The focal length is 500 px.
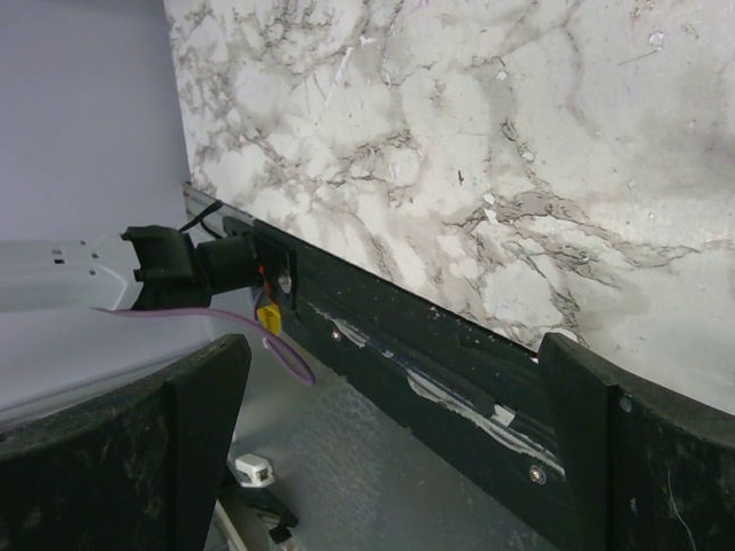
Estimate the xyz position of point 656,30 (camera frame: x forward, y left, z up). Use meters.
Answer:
(0.191, -0.117, 0.100)

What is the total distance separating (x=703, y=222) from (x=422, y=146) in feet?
0.595

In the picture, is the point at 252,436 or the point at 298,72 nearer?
the point at 298,72

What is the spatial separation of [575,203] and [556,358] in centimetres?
13.7

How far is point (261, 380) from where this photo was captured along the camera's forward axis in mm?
737

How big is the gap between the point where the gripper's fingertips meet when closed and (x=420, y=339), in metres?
0.237

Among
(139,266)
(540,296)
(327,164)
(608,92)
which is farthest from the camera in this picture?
(139,266)

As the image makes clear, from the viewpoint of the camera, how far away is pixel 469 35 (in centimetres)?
27.3

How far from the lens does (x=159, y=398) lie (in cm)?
9.9

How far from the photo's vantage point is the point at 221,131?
2.088 feet

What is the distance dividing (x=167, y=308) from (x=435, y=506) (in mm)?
330

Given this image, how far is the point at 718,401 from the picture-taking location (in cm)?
20.1

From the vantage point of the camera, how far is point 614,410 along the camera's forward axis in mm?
91

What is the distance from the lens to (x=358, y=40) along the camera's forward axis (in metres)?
0.359

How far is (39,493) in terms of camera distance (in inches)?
2.68

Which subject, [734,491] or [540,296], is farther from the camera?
[540,296]

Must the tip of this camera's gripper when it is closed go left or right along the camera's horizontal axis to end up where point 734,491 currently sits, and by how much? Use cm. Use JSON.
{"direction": "right", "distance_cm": 3.8}

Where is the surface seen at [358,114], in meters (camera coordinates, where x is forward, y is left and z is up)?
(0.380, 0.006, 0.122)

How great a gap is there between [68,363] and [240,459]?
11.98 inches

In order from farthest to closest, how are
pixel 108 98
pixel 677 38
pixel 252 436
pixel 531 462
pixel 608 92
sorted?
pixel 252 436 > pixel 108 98 > pixel 531 462 > pixel 608 92 > pixel 677 38

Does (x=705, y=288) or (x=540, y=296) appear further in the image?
(x=540, y=296)

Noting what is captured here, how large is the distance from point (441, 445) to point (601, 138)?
0.259 meters

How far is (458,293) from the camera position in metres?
0.330

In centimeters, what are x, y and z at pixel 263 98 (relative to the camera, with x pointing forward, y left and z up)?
(51.3, 10.3, 17.9)

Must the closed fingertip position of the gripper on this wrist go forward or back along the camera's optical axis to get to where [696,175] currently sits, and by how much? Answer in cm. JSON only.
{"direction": "forward", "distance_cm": 4.1}

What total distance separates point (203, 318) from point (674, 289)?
2.657 feet

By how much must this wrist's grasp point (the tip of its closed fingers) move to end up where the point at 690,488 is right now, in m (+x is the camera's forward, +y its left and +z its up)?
(-0.083, -0.039, -0.011)
